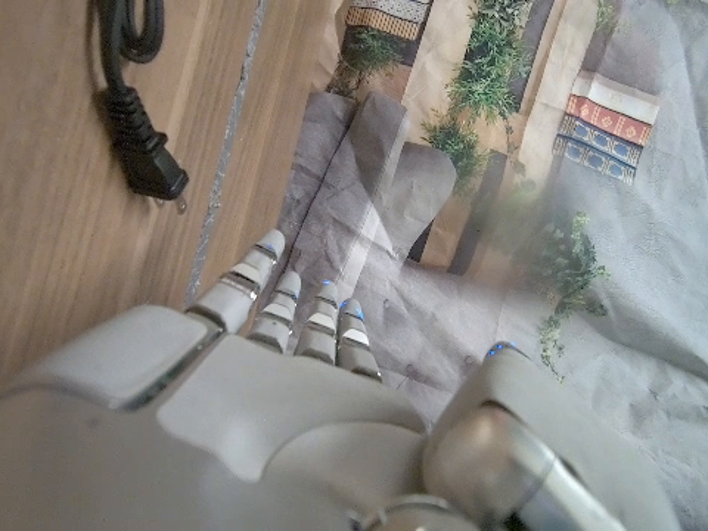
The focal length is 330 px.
**At what distance from the camera does the plug at x=148, y=160 appear, in millimeters? Digits only.**
152

**Tell me the distance from the viewpoint to pixel x=425, y=90. Report lengths in millimeters. Digits only.**
536

**Tell me the distance from the viewpoint to pixel x=306, y=140. Report lengths in millimeters. Digits only.**
545

**Let me know whether pixel x=406, y=59 is farther from the camera than 890 mm.**
No.

**distance camera pixel x=379, y=55
Report lengths in millimeters. Digits only.**
541

**Need depth of pixel x=413, y=337 from the camera. Report lengths in millimeters. Digits only.**
535

**Need depth of pixel x=636, y=127 from the camera. Report lengths in millimeters. Digits only.**
559

**Where along the depth axis is pixel x=460, y=309, counting from the camera, in millimeters? Digits only.**
560

